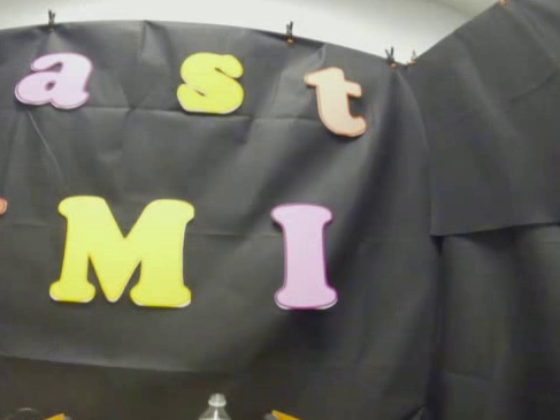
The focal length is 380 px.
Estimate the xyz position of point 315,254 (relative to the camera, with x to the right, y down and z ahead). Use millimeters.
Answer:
(98, 131, 984)

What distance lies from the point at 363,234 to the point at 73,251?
79.4 centimetres

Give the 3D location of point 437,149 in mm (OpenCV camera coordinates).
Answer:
(542, -248, 1155)

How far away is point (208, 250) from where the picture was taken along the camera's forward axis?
3.011 feet

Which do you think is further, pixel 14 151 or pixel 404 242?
pixel 404 242

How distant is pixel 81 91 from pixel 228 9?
76.2 centimetres

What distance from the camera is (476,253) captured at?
36.36 inches

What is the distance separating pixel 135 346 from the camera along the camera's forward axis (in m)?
0.78

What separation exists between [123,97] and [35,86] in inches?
11.32

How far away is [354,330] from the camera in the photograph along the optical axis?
3.114 ft

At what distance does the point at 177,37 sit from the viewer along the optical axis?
114.4cm

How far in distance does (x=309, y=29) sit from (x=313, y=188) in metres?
0.84

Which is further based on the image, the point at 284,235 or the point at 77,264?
the point at 284,235

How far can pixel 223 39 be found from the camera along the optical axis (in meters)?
1.19

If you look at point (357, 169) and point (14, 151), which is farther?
point (357, 169)

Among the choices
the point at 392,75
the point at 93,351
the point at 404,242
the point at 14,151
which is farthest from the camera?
the point at 392,75

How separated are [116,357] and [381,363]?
721 millimetres

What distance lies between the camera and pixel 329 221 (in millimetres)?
1026

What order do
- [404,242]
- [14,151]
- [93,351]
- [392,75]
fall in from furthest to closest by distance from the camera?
[392,75]
[404,242]
[14,151]
[93,351]

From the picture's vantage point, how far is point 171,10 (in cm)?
125.7

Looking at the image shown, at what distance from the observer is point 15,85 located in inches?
34.51

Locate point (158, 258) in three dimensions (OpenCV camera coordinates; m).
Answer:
(-0.304, 0.135, 0.880)

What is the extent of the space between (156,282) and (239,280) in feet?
0.69
